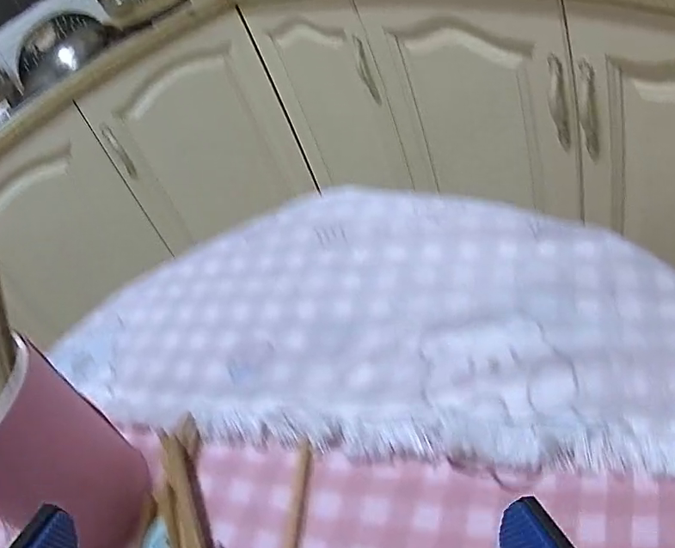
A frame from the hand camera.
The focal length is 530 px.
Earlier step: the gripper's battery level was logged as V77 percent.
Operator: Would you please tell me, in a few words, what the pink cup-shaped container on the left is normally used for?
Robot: Holding drinks or small items
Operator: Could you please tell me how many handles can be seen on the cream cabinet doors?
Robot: Four handles
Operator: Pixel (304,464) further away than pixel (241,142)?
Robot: No.
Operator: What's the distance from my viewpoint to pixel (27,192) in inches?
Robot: Roughly 38.5 in from the viewpoint.
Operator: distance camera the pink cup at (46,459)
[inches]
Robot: Roughly 8.0 in.
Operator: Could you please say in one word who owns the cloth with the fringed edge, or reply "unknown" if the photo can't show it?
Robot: Unknown
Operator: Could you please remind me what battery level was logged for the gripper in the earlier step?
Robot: The gripper's battery level was logged as V77 percent.
